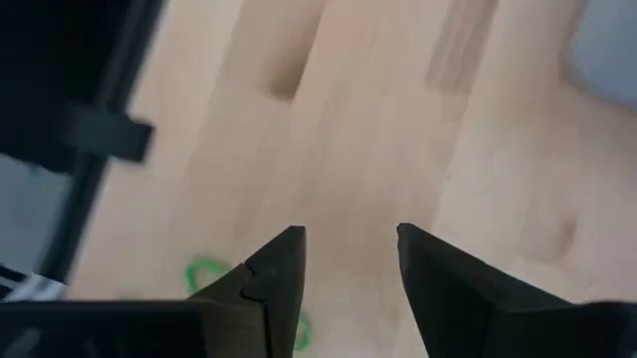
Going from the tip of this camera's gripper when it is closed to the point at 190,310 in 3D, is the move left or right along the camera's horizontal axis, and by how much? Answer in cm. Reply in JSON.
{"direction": "left", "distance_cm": 2.5}

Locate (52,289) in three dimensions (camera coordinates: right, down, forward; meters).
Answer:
(-0.153, 0.062, 0.182)

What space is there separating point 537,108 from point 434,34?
0.071 metres

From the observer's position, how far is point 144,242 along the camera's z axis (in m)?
0.184

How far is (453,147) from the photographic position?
0.179m

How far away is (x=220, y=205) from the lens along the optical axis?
183 millimetres

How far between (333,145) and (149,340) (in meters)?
0.154

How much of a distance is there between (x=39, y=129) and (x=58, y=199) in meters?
0.044

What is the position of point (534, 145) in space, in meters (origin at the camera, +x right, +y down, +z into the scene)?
(0.118, -0.019, 0.176)

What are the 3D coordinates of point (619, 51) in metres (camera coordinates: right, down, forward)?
(0.163, -0.071, 0.175)

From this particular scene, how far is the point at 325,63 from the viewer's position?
0.607 ft

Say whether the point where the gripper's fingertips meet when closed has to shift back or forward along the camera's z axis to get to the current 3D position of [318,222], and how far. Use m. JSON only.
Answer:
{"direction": "forward", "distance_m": 0.071}

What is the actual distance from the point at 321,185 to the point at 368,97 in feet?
0.184

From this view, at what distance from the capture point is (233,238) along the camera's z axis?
0.597 feet

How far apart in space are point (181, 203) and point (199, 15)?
111mm

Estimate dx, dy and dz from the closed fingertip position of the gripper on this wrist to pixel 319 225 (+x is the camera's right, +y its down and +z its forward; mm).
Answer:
(-11, 6, 71)

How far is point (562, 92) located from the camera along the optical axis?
0.579 feet

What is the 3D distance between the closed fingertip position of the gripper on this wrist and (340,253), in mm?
73

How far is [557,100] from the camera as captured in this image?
17.7cm

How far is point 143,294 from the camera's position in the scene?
0.183 metres

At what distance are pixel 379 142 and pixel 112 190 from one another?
0.157 metres

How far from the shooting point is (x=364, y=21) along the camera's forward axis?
0.185m
